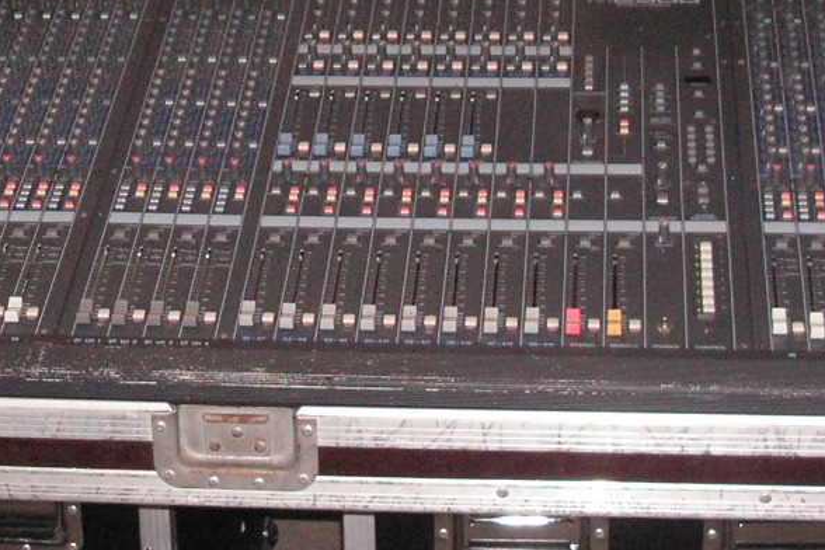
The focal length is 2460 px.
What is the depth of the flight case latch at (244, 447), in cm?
175.5
